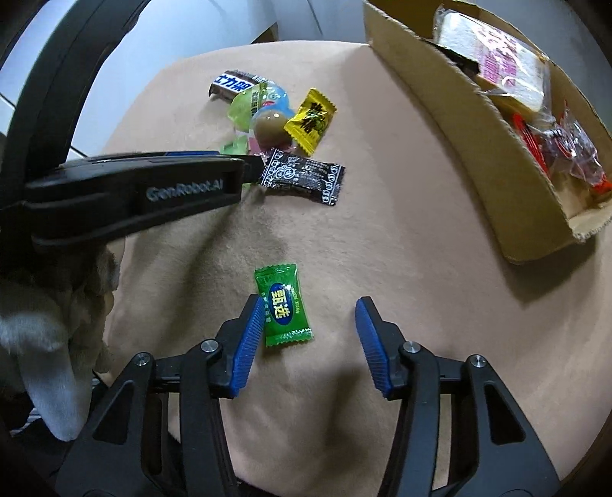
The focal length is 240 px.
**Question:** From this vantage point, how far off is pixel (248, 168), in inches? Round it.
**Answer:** 5 in

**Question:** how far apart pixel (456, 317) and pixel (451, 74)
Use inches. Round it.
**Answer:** 5 in

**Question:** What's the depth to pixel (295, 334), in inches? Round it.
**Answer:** 5 in

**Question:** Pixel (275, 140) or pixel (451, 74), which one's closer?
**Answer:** Pixel (451, 74)

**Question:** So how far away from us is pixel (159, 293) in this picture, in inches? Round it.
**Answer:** 6 in

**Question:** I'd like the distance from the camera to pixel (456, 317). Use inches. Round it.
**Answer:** 4 in

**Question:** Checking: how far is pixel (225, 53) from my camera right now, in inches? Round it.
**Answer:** 9 in

